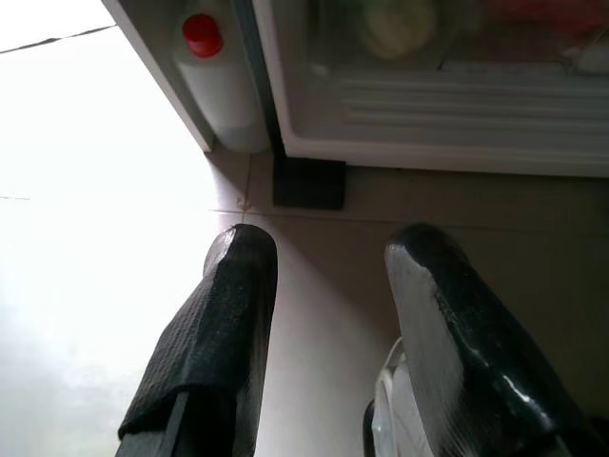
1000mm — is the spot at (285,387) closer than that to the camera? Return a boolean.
true

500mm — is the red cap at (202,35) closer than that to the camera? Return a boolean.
true

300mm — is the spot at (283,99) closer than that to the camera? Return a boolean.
false

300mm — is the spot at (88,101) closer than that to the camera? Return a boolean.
false

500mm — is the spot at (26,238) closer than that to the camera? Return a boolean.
false

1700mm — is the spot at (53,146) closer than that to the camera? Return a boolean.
true

